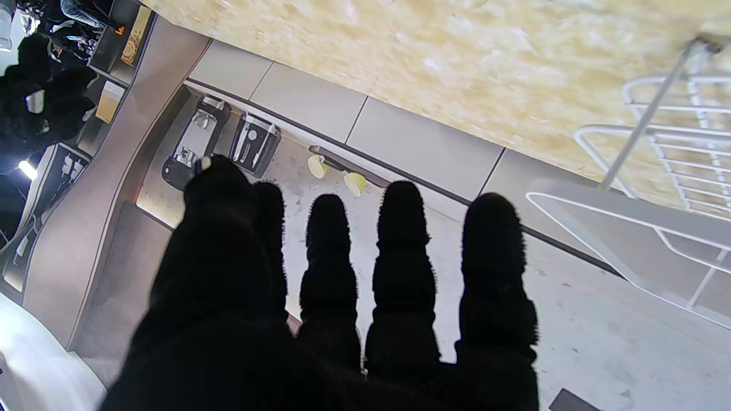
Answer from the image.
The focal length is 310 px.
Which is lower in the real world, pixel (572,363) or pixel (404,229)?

Pixel (404,229).

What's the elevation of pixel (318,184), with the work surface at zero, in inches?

6.9 in.

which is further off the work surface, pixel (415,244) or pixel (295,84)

Pixel (415,244).

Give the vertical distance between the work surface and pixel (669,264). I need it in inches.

2.2 in.

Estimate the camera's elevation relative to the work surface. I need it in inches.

5.5 in.

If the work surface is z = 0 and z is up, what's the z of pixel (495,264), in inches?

5.6 in.

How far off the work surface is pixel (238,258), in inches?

6.5 in.

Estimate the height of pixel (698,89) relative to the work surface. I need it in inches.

0.0 in.

